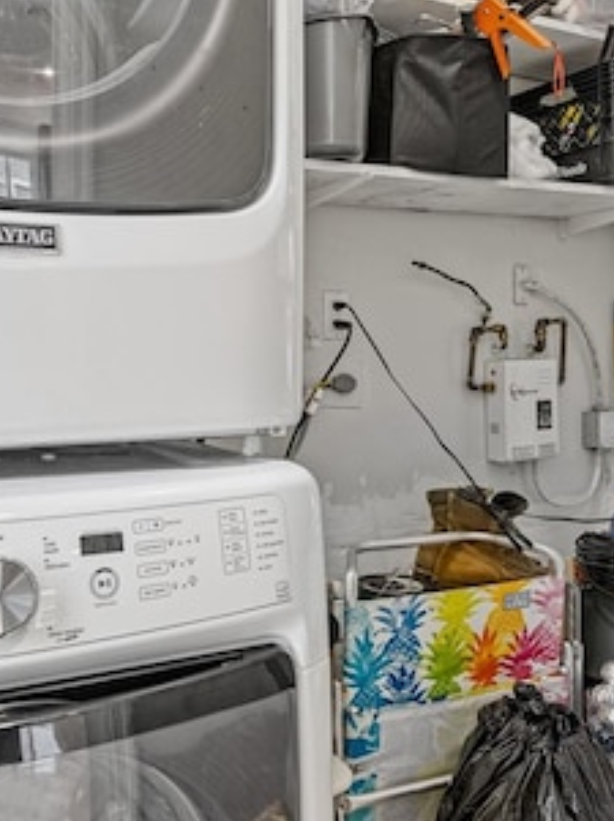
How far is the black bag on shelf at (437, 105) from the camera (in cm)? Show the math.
Edge pixels: (437, 33), (437, 173)
True size ≈ 28.0 cm
Size in pixels = 173 − 33 = 140 px
Focal length ≈ 850 px
Distance = focal length × true size / size in pixels = 850 × 28.0 / 140 = 170.0 cm
